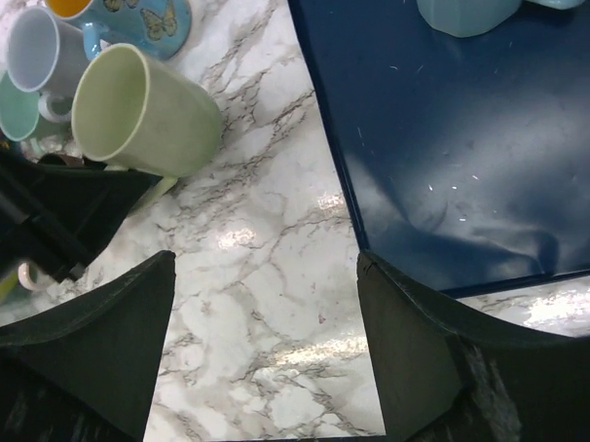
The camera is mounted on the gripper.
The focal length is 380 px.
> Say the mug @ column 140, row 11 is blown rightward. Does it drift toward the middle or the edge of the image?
The middle
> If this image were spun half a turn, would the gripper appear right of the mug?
No
